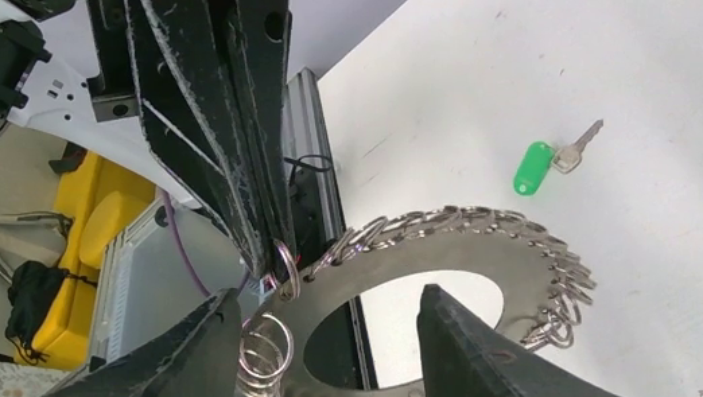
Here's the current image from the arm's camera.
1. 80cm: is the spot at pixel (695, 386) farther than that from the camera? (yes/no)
no
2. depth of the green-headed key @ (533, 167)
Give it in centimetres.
About 49.9cm from the camera.
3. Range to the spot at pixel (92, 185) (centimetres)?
It's roughly 283.8cm from the lens.
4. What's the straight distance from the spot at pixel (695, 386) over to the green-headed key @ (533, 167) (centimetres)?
It's about 21.1cm.
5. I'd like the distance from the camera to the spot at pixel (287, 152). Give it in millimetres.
Maybe 819mm.
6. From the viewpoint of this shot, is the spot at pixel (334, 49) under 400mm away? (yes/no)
no
